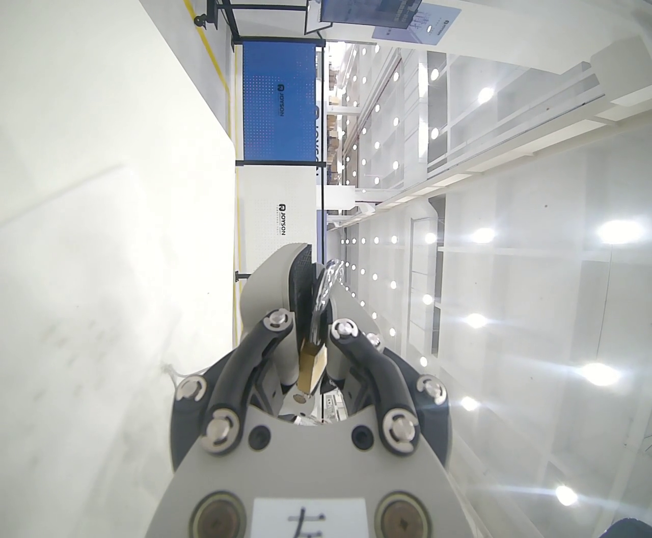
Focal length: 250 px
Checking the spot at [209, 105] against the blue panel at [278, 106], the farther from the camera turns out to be the blue panel at [278, 106].
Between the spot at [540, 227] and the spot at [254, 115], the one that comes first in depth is the spot at [254, 115].
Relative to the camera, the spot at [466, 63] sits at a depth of 5.38 m.
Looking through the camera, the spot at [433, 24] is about 2.20 m away.
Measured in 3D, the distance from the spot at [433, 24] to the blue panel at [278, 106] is 1.74 m.
